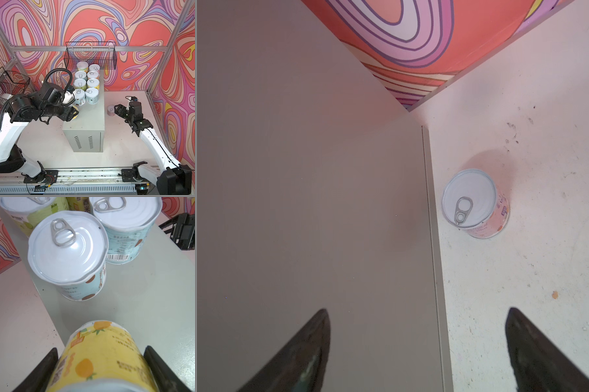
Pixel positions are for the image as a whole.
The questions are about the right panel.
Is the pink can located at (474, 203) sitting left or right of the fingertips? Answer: right
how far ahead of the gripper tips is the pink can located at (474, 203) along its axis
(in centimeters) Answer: 17.6
